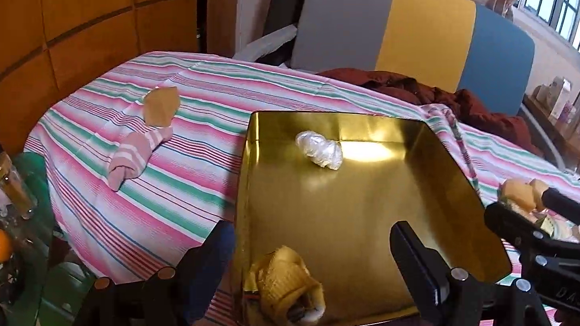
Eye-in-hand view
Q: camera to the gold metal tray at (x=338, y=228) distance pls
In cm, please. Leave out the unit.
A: 25.8
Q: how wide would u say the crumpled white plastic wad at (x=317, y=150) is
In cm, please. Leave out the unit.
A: 3.5
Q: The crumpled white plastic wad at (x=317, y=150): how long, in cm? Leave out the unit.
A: 6.6
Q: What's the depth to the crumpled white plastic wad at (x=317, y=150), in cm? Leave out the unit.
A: 30.9
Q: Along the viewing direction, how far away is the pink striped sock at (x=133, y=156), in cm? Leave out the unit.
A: 25.1
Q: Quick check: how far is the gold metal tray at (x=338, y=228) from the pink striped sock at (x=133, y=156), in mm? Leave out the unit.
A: 265
